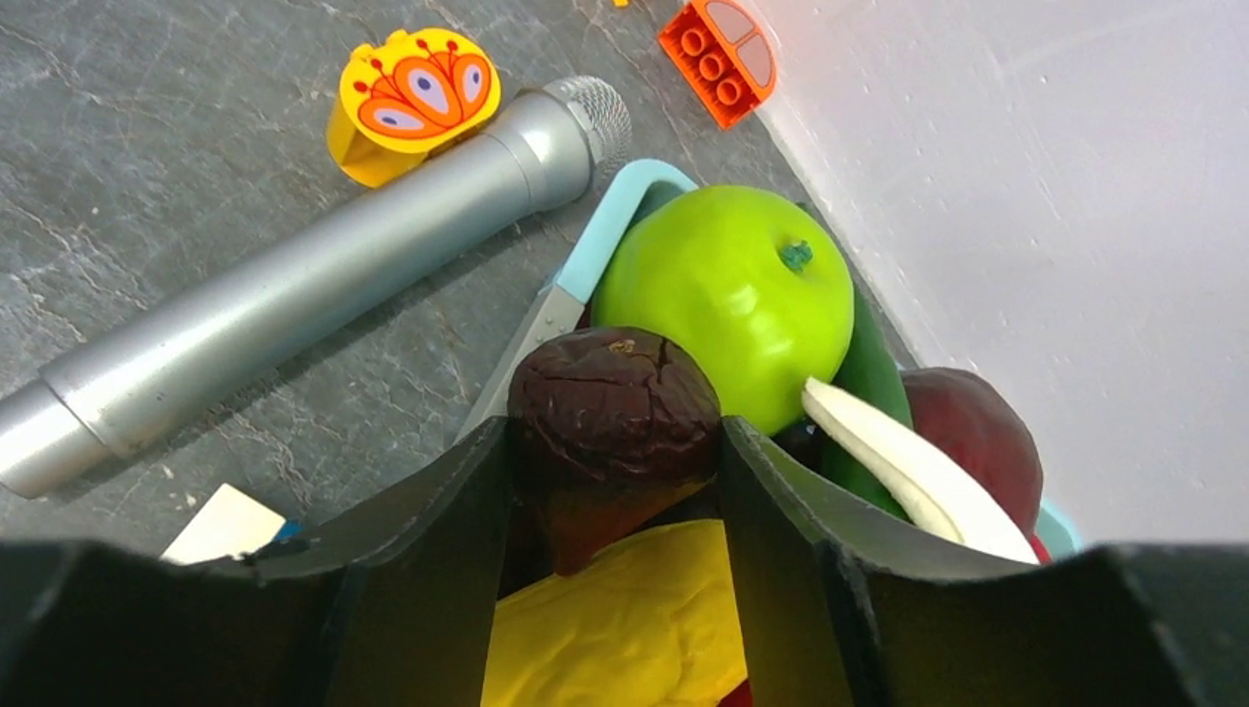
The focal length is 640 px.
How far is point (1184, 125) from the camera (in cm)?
28.9
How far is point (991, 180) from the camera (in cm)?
35.3
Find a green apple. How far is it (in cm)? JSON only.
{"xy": [726, 279], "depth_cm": 16.8}
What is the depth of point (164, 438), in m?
0.19
